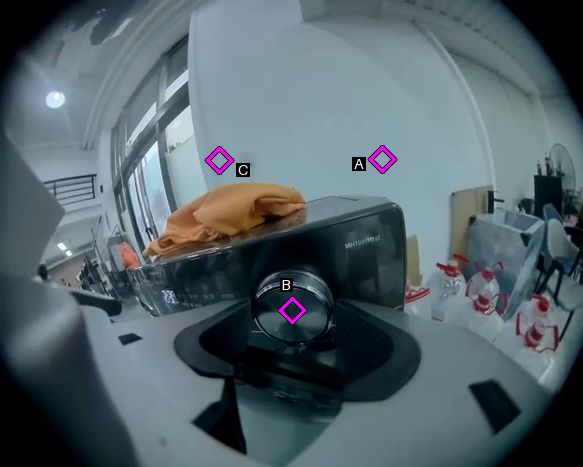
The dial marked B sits nine centimetres from the camera.
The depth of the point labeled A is sixty-seven centimetres.
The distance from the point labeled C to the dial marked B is one hundred ten centimetres.
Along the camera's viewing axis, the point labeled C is eighty-seven centimetres out.
